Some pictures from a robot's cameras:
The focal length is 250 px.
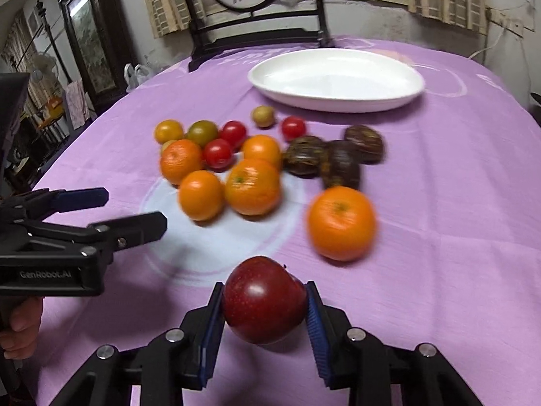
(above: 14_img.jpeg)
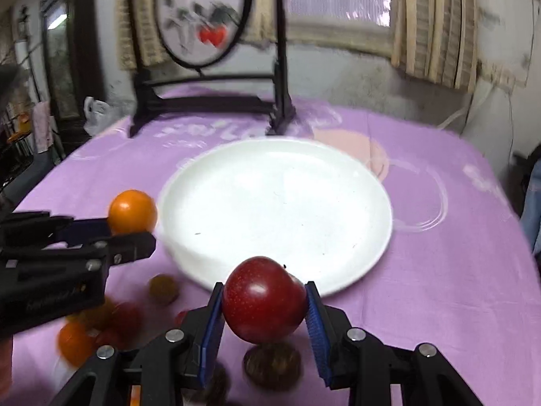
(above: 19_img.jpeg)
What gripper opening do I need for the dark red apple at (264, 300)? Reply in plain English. From the image, the width of the dark red apple at (264, 300) is estimated at 4 centimetres.
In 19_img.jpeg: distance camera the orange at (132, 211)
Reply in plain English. The depth at the orange at (132, 211) is 14 centimetres.
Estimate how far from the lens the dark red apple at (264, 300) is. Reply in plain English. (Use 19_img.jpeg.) In camera coordinates, the dark red apple at (264, 300) has a depth of 9 centimetres.
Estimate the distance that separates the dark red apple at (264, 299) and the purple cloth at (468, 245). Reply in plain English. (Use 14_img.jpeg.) The straight-line distance between the dark red apple at (264, 299) and the purple cloth at (468, 245) is 15 centimetres.
